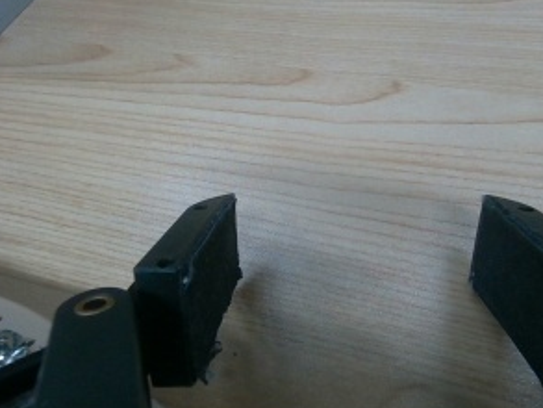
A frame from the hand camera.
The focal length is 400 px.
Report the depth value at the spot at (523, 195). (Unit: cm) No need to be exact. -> 11
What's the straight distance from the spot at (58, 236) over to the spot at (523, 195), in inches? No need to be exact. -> 5
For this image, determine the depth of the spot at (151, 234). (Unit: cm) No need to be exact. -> 12
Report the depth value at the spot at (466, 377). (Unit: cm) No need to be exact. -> 9
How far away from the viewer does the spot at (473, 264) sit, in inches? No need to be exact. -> 4
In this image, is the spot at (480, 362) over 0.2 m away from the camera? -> no
